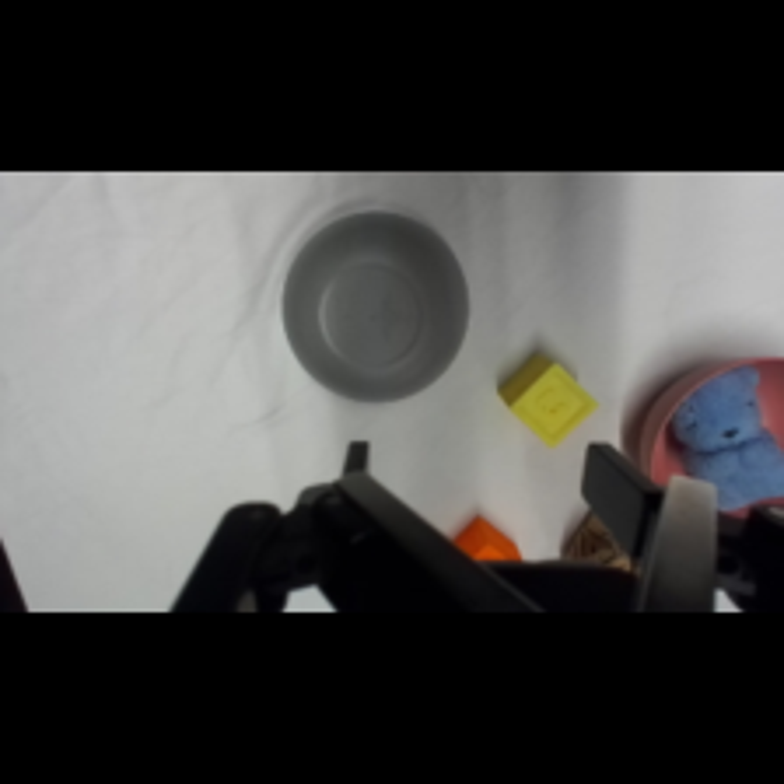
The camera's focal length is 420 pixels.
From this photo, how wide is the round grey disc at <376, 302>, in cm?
Probably around 15.7cm.

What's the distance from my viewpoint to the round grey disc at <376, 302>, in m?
Roughly 0.342m from the viewpoint.

